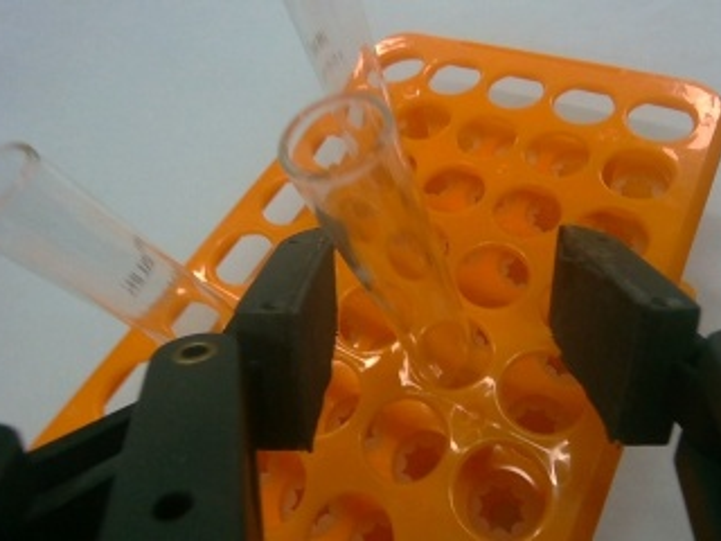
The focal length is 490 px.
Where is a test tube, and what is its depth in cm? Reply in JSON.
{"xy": [16, 206], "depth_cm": 6.7}
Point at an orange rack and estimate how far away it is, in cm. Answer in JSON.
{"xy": [550, 140], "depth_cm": 14.7}
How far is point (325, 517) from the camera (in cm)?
10.2
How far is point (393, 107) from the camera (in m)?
0.17
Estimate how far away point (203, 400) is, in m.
0.06
